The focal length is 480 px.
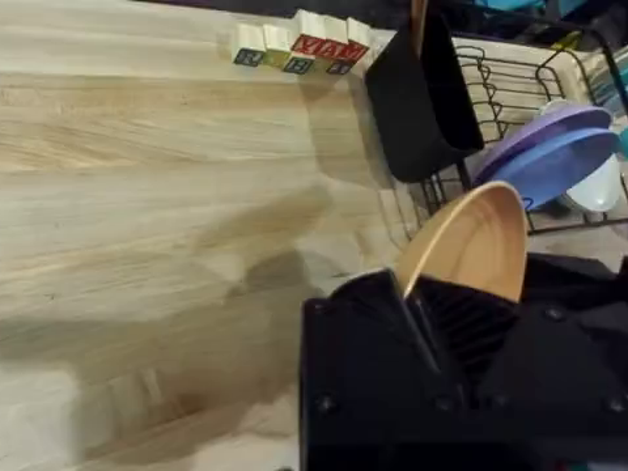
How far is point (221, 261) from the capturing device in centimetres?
45.1

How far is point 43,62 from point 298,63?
0.856ft

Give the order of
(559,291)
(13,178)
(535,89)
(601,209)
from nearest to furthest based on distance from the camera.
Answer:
(559,291) → (13,178) → (601,209) → (535,89)

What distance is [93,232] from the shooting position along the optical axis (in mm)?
401

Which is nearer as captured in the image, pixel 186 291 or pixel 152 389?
pixel 152 389

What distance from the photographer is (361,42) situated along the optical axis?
1.772 ft

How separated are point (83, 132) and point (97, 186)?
0.171 feet

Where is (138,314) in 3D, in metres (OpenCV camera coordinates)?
(-0.151, 0.068, 0.400)

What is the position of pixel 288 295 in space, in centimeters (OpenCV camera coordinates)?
(-2.6, 6.0, 47.6)

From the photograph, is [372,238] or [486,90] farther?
[486,90]

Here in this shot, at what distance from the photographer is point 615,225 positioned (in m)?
0.81

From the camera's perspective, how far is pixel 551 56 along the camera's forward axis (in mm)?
827

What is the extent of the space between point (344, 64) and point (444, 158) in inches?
7.02

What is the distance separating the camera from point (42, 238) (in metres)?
0.38

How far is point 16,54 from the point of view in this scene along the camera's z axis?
40.9 centimetres

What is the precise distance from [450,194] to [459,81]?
161mm

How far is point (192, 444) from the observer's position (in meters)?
0.39

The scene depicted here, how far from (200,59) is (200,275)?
0.23 m

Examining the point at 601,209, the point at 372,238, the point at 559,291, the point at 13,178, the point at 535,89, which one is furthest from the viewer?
the point at 535,89

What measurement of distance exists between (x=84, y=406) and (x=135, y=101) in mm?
278

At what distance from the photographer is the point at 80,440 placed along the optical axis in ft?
1.16

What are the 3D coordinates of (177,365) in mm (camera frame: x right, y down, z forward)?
(-118, 112, 404)

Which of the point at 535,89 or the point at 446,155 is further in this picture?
the point at 535,89
